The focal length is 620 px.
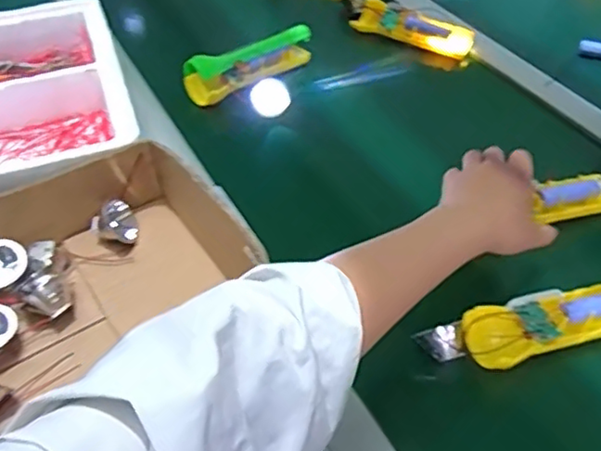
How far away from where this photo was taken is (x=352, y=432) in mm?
443

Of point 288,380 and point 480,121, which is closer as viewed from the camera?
point 288,380

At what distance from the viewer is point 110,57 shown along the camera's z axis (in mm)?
647

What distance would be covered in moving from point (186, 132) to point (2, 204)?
0.281 meters

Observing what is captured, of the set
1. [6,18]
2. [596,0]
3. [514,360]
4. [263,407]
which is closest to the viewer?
[263,407]

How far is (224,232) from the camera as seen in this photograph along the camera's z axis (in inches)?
18.80

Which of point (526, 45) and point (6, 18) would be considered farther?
point (526, 45)

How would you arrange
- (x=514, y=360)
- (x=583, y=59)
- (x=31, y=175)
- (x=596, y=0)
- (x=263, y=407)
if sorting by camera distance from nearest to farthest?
(x=263, y=407) → (x=514, y=360) → (x=31, y=175) → (x=583, y=59) → (x=596, y=0)

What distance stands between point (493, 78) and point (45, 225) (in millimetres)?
587

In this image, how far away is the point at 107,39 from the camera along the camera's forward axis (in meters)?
0.672

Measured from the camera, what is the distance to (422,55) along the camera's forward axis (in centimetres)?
83.6

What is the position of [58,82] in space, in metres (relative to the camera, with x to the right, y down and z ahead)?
(-0.250, -0.148, 0.640)

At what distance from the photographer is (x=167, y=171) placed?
54.2cm

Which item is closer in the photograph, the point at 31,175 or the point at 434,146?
the point at 31,175

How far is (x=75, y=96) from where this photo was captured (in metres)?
0.655

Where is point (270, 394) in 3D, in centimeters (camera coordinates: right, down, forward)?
(-1.5, 8.4, 30.9)

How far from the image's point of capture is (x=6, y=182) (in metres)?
0.527

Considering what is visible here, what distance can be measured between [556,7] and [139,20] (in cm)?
127.5

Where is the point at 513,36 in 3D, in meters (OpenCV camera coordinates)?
(0.354, -0.313, 1.015)

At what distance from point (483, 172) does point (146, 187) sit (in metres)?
0.306

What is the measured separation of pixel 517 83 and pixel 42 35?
0.593 meters

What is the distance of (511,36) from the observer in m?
1.016

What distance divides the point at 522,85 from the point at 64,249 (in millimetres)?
586
